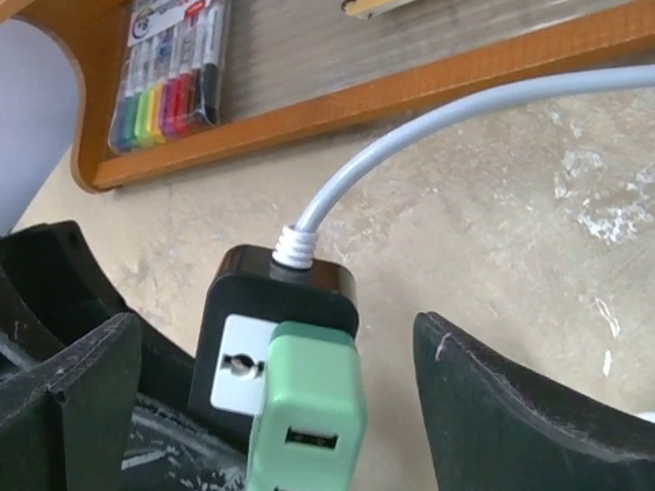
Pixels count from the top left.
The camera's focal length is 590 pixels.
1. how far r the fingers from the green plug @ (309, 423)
around 0.029 metres
